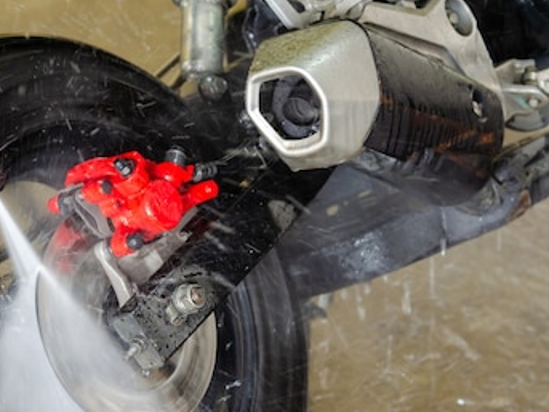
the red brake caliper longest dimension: 0.13 m.
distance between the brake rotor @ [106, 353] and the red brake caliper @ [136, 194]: 0.13 m.
